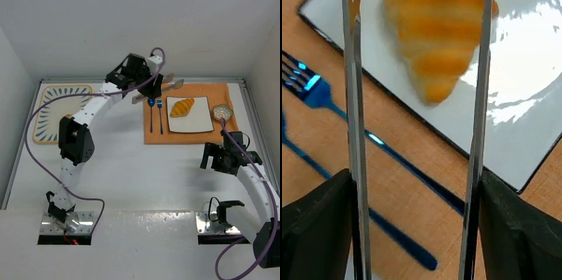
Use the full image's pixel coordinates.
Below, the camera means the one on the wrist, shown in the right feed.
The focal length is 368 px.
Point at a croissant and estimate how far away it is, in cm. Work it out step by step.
Location: (438, 2)
Edge pixels: (384, 6), (483, 6)
Apparent size = 483 − 384 = 99 px
True size ≈ 6.8 cm
Depth = focal length × true size ÷ apparent size = 368 × 6.8 ÷ 99 = 25.3 cm
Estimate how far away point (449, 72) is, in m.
0.260
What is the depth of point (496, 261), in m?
0.107
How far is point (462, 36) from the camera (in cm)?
25.4
